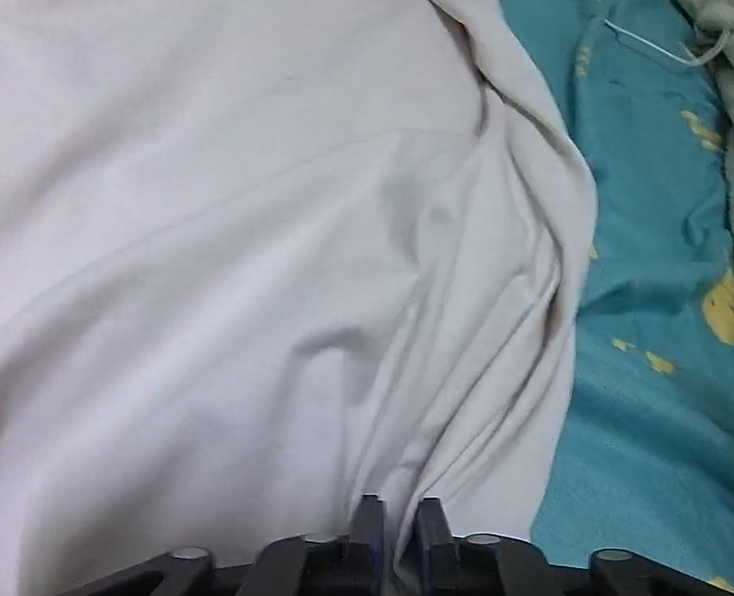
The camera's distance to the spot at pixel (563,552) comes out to 20cm.
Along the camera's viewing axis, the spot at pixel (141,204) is 17cm out.
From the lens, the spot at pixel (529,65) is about 30cm away.
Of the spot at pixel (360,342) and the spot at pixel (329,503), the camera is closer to the spot at pixel (329,503).
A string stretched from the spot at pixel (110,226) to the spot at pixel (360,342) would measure 8cm.
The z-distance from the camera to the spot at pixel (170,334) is 15cm.
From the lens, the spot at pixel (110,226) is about 16cm away.
